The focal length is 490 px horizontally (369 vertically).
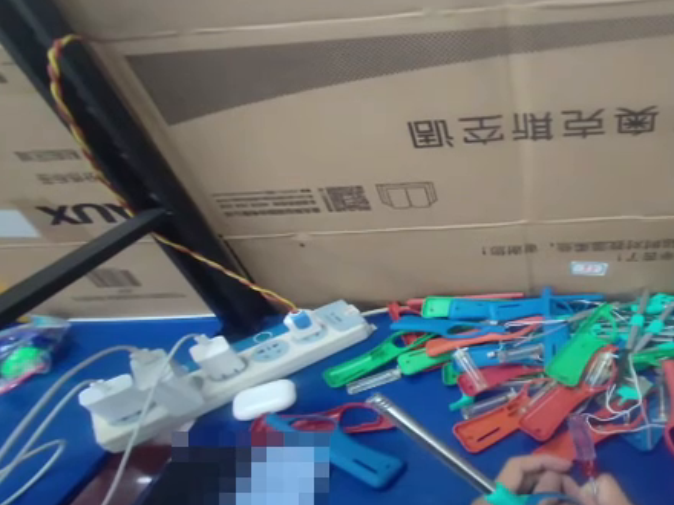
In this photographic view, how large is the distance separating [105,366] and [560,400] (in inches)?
23.11

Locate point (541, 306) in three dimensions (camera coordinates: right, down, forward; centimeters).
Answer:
(23.6, 8.7, 54.3)

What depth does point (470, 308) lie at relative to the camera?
0.574 metres

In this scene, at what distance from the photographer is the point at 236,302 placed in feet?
2.358

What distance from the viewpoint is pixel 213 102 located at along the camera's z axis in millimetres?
523

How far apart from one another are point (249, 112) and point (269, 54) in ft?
0.254

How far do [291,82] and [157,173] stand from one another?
20.0 cm

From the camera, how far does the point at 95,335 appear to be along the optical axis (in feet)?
2.624

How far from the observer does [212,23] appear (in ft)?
1.512

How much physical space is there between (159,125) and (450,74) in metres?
0.297

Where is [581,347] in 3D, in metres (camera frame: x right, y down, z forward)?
(0.251, 0.136, 0.473)

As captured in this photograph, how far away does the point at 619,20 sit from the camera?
0.332 m

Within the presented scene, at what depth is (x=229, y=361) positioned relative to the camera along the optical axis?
60.9cm

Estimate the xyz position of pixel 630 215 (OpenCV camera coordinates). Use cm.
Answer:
(30.6, -5.2, 45.7)

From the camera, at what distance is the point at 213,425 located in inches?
22.73

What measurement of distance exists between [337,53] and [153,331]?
53.5 centimetres

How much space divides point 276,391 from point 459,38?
1.635 feet

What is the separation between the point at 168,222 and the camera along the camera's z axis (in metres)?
0.619
